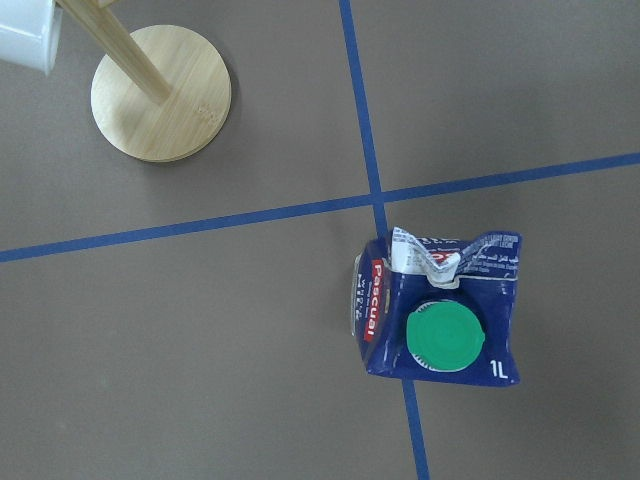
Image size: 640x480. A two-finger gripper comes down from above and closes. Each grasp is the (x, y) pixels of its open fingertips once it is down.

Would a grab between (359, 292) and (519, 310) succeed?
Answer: Yes

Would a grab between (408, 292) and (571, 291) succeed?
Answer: No

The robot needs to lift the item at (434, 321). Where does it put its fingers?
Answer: [[356, 305], [519, 308]]

